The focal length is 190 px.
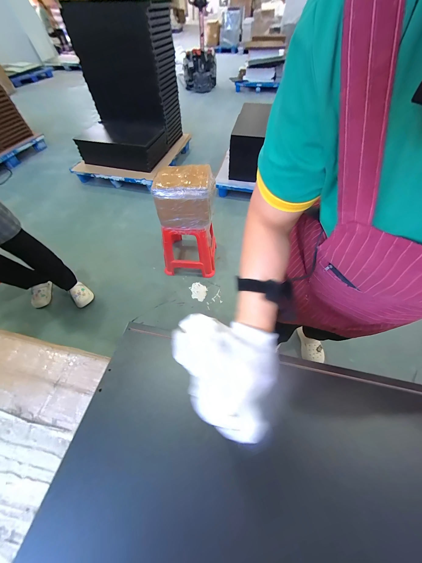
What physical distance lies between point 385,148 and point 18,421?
1.882 feet

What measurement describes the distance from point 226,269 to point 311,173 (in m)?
1.30

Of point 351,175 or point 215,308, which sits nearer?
point 351,175

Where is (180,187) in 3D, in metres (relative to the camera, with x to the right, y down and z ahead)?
(-0.152, -0.472, 0.967)

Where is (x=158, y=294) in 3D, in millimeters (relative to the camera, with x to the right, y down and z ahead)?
(-367, 90, 1348)

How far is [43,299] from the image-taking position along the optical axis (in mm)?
1366

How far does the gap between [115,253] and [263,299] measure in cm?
177.8

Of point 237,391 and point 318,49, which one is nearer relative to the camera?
point 318,49

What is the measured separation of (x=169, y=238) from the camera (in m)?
1.24

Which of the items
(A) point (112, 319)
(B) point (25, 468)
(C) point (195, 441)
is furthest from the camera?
(A) point (112, 319)

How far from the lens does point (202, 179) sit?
1.03m

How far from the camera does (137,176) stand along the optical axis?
2.19m

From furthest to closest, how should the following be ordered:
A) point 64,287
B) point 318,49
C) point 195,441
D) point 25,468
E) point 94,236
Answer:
point 94,236
point 64,287
point 195,441
point 25,468
point 318,49

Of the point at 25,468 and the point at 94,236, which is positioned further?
the point at 94,236

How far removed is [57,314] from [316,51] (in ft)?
5.51

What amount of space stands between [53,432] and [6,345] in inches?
7.96

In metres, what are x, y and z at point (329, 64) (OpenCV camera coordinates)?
(0.087, -0.160, 0.142)

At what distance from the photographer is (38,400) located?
322mm

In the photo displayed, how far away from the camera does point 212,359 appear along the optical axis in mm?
303

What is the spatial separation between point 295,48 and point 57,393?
20.88 inches

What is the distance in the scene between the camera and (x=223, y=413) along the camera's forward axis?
11.06 inches

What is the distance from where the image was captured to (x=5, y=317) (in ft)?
4.19

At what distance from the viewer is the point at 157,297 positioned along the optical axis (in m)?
1.33
